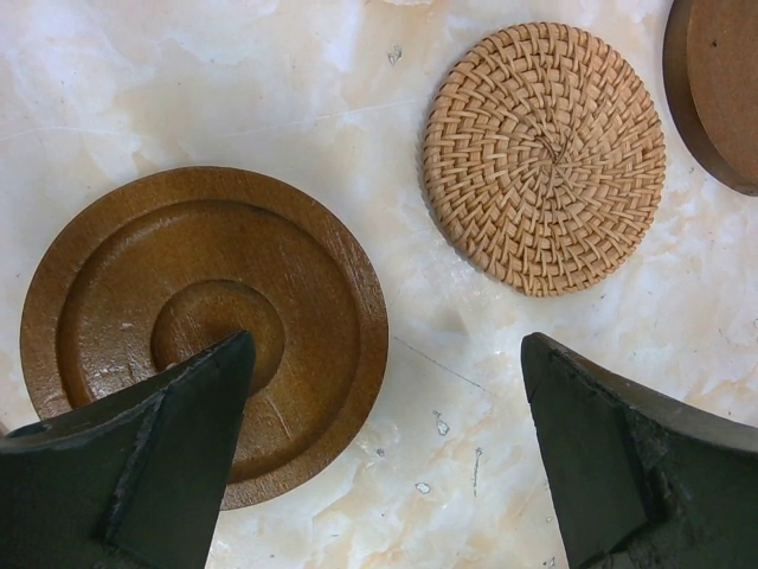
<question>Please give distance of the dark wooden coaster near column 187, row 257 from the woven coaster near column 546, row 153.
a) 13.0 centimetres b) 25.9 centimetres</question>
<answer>a</answer>
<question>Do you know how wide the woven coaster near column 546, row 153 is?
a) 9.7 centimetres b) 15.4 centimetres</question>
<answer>a</answer>
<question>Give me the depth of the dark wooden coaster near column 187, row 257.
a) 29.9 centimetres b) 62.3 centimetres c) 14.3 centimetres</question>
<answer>c</answer>
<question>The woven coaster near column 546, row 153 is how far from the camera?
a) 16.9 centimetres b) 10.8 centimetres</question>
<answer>a</answer>
